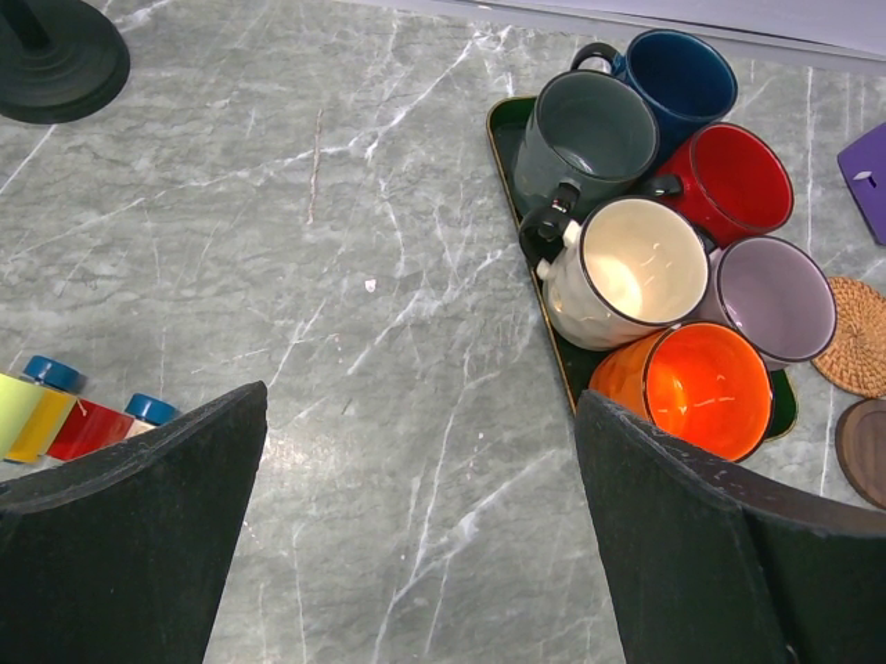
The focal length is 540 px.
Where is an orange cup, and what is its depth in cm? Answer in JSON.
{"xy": [694, 379], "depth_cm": 38.1}
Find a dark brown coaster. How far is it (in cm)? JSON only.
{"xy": [863, 422], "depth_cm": 43.3}
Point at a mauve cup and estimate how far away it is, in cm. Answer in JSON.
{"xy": [770, 293], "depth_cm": 39.5}
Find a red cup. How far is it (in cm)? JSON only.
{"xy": [724, 180], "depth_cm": 41.5}
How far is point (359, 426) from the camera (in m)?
0.369
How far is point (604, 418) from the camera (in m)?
0.122
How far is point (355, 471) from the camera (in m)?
0.359
